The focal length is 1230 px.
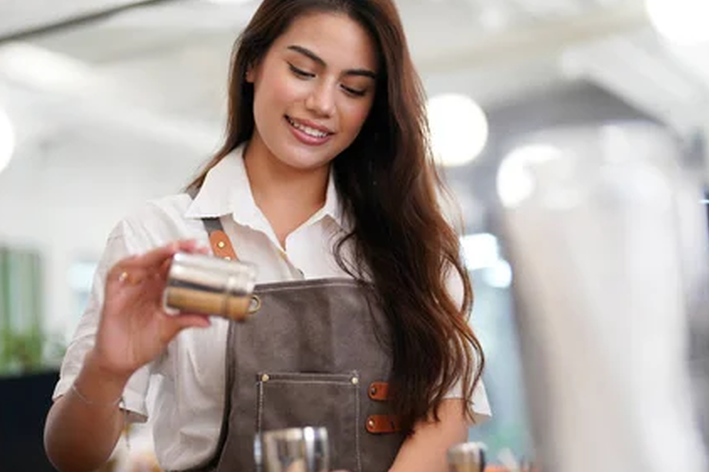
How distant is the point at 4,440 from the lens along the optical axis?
3270mm

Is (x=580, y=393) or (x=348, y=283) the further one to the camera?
(x=348, y=283)

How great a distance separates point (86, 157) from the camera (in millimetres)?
7221

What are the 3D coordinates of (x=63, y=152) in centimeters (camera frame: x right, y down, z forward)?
(-168, -48, 716)

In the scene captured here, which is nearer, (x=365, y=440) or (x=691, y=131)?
(x=365, y=440)

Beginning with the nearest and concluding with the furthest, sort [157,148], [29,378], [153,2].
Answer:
[29,378] → [153,2] → [157,148]

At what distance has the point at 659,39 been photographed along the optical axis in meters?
5.22

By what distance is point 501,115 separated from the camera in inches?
230

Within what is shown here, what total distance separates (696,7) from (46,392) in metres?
2.39

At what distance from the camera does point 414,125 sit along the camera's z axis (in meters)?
1.96

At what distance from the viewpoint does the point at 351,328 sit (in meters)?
1.73

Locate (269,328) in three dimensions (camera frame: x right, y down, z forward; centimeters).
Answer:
(-12, 13, 171)

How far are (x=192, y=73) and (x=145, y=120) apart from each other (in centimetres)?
51

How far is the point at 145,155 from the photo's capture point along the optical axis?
7124mm

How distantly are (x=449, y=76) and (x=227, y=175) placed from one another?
4.13m

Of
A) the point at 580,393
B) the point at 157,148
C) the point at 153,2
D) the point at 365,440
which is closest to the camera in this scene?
the point at 580,393

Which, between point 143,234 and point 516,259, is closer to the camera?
point 516,259

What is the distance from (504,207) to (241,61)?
1.13 m

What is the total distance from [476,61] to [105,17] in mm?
1726

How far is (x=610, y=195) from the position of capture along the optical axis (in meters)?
0.92

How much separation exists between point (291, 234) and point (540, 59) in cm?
398

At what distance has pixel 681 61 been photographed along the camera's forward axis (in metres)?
5.22

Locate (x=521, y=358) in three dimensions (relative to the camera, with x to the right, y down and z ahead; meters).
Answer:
(0.13, 0.10, 0.95)
